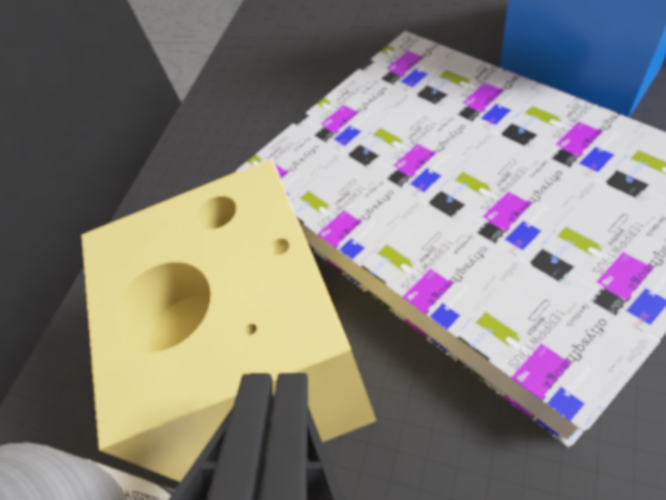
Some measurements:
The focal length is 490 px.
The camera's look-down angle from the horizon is 54°.
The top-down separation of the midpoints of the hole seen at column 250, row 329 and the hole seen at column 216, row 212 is 2 inches.
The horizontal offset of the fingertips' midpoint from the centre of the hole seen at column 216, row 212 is 3 inches.
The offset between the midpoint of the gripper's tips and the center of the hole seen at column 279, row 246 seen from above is 2 inches.
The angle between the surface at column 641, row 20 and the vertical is 0°.
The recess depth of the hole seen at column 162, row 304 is 1 inch.
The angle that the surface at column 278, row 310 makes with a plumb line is 90°.
